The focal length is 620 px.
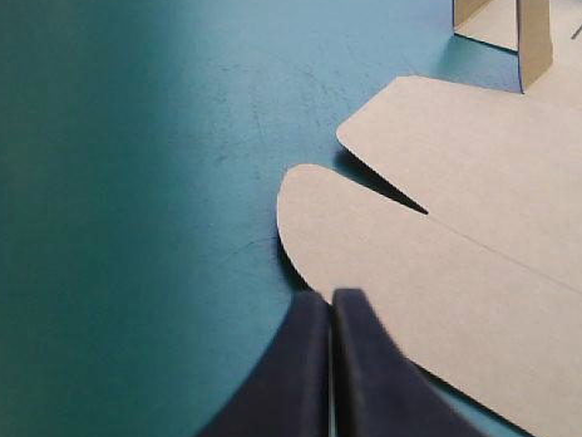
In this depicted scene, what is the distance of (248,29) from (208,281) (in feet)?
1.10

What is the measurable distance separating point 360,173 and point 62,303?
21.3 centimetres

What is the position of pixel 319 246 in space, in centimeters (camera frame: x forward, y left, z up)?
(38.6, -1.8, -1.7)

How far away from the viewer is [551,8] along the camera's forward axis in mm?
674

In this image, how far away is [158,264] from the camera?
37.4 cm

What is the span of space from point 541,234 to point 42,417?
1.000ft

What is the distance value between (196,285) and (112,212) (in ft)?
0.28

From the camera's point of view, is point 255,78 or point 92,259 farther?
point 255,78

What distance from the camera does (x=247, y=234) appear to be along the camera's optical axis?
39.4cm

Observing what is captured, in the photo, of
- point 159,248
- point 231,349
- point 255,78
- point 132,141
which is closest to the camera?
point 231,349

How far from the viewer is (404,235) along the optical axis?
0.40 metres

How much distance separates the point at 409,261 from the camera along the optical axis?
0.38m

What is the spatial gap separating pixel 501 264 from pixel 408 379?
1.036 ft

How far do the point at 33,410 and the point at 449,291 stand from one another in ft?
0.73

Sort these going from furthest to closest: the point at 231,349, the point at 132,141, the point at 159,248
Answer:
the point at 132,141 → the point at 159,248 → the point at 231,349

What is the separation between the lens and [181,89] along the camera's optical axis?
0.52 m

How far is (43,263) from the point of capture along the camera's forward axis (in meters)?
0.37

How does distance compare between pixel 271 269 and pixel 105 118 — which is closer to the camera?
pixel 271 269

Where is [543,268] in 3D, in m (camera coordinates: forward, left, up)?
(0.378, -0.155, -0.030)

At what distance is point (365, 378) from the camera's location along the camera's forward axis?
85 millimetres

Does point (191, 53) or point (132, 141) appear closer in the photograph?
point (132, 141)

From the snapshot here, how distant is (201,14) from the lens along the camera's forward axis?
636mm

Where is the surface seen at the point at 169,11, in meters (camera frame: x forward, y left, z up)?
(0.636, 0.125, 0.213)
